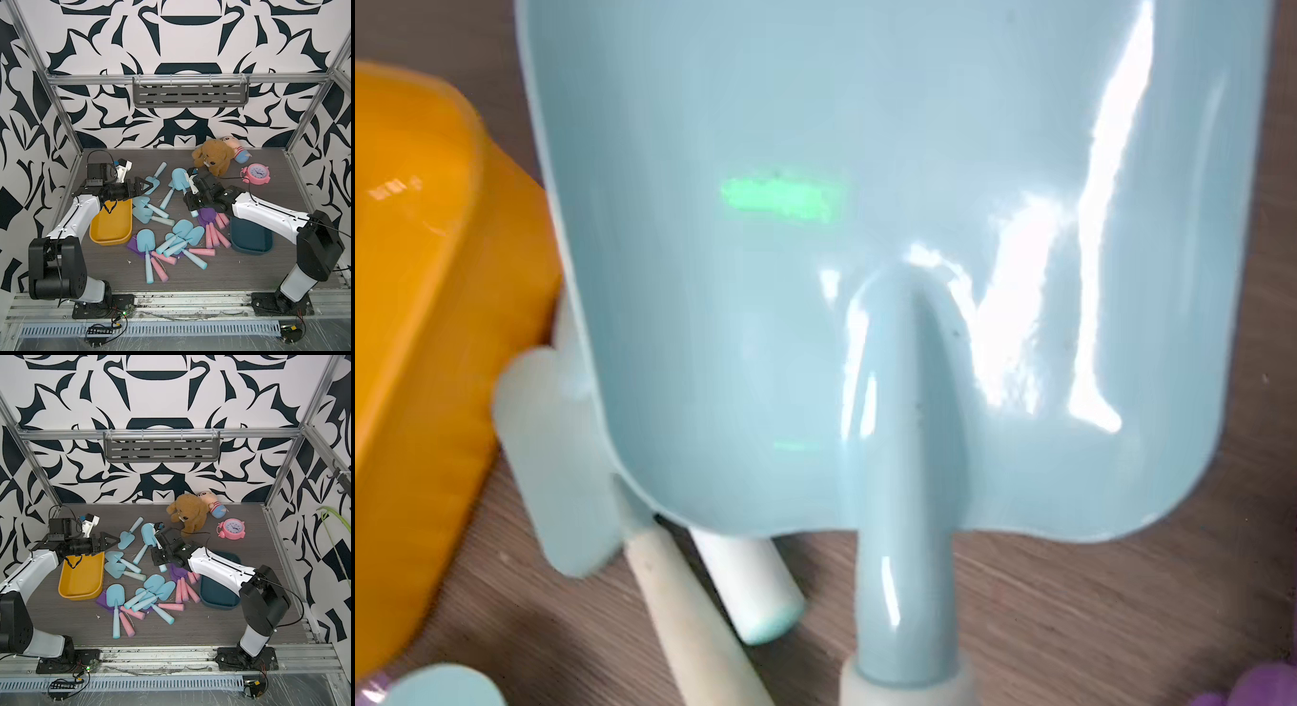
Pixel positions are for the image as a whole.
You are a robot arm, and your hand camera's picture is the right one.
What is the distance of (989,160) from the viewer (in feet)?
0.308

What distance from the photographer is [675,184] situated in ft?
0.333

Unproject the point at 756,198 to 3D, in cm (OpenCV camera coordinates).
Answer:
(-0.9, -2.1, 10.0)

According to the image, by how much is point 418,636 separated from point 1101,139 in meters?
0.333

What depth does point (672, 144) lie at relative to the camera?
0.329 feet

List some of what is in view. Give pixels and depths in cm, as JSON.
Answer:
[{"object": "blue shovel", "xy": [884, 202], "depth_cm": 9.8}]

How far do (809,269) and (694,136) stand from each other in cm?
2.3

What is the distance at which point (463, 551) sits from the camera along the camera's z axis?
0.305m

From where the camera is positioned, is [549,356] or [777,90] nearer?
[777,90]

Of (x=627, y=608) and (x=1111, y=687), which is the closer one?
(x=1111, y=687)

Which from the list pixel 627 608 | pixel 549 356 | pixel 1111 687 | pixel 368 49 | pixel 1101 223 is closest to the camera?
pixel 1101 223

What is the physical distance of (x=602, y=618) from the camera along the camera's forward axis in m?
0.268

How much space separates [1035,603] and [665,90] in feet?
0.599

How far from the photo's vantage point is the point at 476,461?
0.983 feet

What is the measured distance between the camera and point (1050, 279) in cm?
9.5

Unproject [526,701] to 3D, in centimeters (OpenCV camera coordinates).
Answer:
(-11.9, 13.3, 26.8)

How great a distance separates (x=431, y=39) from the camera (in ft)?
1.379

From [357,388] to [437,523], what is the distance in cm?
10.7
